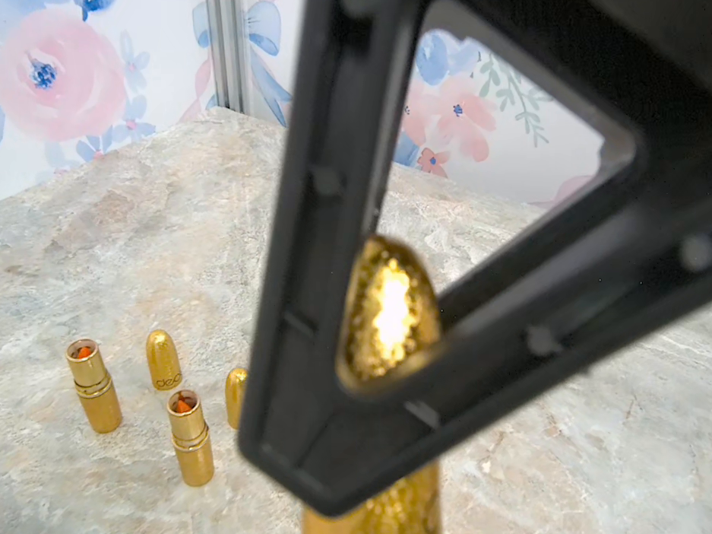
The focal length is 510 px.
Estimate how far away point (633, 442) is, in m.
0.339
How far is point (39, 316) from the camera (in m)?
0.385
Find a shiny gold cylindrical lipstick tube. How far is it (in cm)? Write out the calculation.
Pixel: (83, 355)
Edges: (77, 340), (110, 431)
Apparent span = √((110 − 77)² + (431 − 340)²) = 97 px
True span ≈ 5.8 cm
Distance = focal length × true span ÷ apparent span = 510 × 5.8 ÷ 97 = 30.5 cm
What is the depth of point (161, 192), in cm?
52.6
